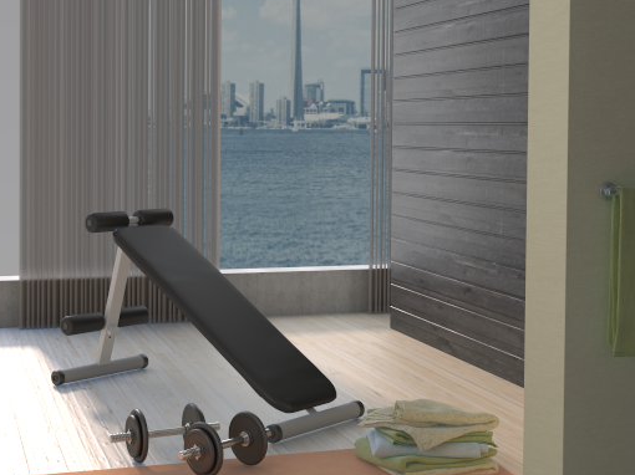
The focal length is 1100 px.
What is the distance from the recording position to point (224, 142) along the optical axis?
36422 millimetres

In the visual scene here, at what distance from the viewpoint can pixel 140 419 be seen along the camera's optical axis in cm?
364

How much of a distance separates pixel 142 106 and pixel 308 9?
30.1 m

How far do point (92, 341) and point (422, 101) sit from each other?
211 centimetres

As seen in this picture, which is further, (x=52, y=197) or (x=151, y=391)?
(x=52, y=197)

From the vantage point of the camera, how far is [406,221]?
19.5ft

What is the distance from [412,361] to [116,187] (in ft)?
6.38

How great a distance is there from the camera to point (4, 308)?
604 cm

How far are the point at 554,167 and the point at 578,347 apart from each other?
46cm

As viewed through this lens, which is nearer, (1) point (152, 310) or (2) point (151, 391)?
(2) point (151, 391)

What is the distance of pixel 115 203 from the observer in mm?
6140

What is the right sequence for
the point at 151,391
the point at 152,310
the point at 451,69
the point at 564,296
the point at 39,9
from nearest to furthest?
the point at 564,296 → the point at 151,391 → the point at 451,69 → the point at 39,9 → the point at 152,310

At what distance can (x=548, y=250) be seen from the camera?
9.48 feet

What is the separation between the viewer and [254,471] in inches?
142

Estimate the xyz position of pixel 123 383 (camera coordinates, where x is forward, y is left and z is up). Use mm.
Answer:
(4793, 836, -628)

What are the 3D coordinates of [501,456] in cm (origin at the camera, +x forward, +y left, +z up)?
(382, -62, -74)

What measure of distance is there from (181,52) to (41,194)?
1.10m

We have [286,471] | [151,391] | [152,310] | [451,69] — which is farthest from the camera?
[152,310]

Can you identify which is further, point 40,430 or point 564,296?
point 40,430

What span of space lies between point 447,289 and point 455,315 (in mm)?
144

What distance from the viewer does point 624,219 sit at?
110 inches

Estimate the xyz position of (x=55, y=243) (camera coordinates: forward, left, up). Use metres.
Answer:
(6.01, 1.43, -0.03)

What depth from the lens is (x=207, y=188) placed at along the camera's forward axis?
6.26 meters
